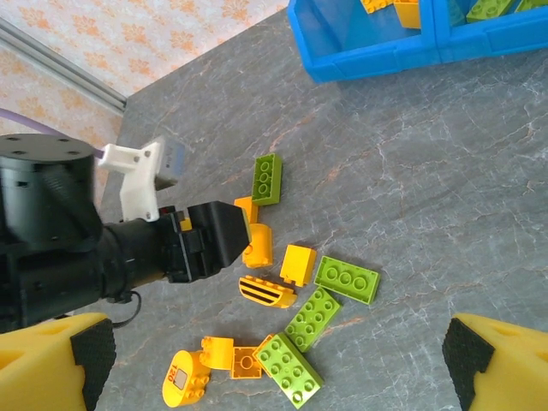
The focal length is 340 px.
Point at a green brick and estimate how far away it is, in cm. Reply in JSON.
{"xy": [345, 278], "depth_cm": 34.4}
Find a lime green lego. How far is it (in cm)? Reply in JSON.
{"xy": [286, 364], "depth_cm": 32.5}
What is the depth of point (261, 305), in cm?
40.0
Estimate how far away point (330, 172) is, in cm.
40.9
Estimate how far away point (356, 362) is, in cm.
31.9
